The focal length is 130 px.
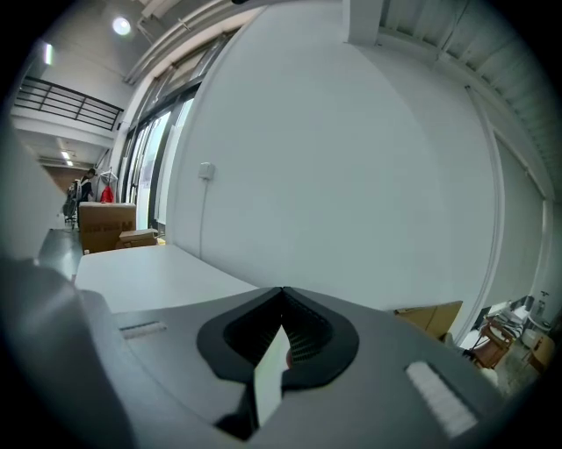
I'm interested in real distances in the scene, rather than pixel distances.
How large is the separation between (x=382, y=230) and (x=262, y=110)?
2.709ft

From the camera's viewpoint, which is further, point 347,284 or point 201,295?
point 347,284

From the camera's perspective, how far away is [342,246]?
0.52 metres

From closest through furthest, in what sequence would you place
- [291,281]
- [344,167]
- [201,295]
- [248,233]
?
[201,295]
[344,167]
[291,281]
[248,233]

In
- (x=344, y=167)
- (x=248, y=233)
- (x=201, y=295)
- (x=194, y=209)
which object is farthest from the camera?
(x=194, y=209)

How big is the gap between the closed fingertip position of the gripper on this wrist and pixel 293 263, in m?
0.49

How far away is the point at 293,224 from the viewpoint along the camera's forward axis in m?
0.57

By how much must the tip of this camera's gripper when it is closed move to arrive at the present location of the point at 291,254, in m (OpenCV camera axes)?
(0.050, 0.091, 0.467)

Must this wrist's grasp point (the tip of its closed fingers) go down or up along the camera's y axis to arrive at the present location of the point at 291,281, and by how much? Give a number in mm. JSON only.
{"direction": "down", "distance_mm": 222}

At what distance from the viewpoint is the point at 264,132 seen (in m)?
0.59

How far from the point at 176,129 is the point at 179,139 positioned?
41.04 inches

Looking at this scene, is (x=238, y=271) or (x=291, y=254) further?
(x=238, y=271)

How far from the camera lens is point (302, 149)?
0.55m

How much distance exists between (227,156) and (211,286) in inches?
25.15

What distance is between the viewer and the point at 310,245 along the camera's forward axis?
1.813 ft

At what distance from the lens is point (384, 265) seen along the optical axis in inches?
18.65

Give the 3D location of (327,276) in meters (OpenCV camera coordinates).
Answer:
(0.198, 0.237, 0.534)

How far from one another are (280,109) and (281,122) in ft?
0.29

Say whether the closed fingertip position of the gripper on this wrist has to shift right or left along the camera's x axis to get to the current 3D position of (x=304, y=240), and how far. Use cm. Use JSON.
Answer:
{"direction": "right", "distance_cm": 10.1}

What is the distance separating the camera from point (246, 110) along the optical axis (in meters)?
0.61

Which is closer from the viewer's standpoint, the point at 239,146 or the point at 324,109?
the point at 324,109

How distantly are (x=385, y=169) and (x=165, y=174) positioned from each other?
211.5 centimetres

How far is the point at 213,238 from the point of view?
0.69 metres

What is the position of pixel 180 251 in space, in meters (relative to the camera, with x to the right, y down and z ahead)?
(-0.633, 0.183, 0.701)

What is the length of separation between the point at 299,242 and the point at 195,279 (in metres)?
0.47

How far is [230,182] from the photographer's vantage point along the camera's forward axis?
64.8 cm

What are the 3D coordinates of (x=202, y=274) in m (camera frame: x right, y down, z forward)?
(-0.361, 0.236, 0.528)
